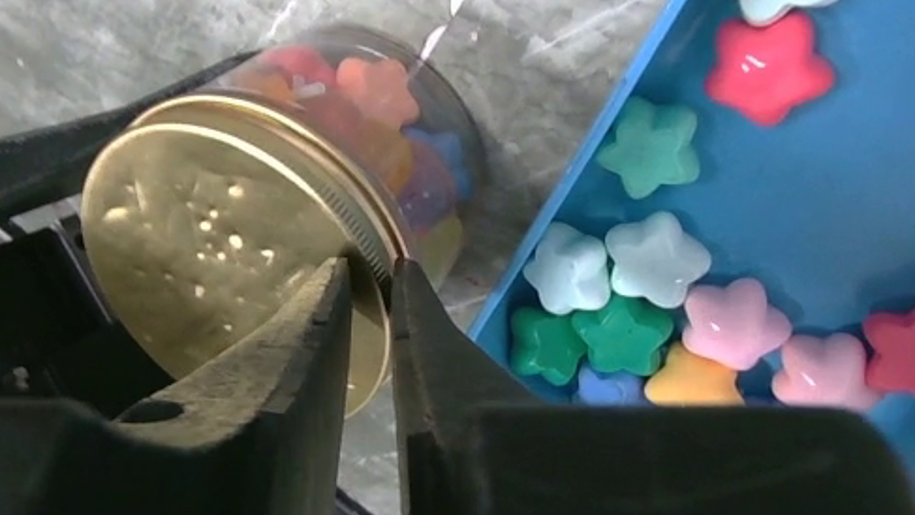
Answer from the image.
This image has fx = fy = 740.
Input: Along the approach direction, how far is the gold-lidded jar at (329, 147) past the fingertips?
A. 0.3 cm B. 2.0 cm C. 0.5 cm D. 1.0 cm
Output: B
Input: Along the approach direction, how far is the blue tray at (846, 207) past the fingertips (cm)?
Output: 1.9 cm
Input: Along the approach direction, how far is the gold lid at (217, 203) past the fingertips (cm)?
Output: 1.4 cm
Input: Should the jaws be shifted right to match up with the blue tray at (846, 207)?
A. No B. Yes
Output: B
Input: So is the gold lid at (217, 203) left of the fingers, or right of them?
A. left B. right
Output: A
